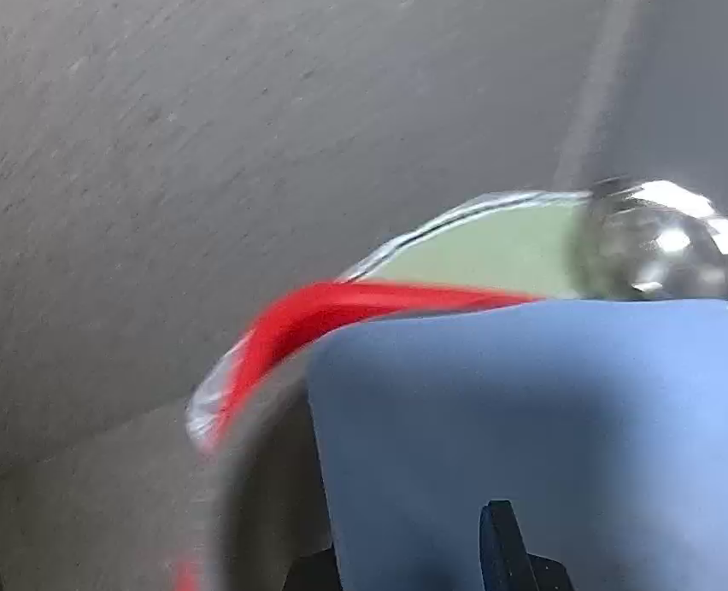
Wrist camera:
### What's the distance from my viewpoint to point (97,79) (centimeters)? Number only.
68.2

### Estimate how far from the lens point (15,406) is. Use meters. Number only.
1.035

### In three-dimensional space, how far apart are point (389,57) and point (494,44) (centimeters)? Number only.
24.5

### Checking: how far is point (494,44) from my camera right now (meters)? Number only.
0.993

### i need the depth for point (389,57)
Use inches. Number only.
36.0

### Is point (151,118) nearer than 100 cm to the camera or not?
Yes.

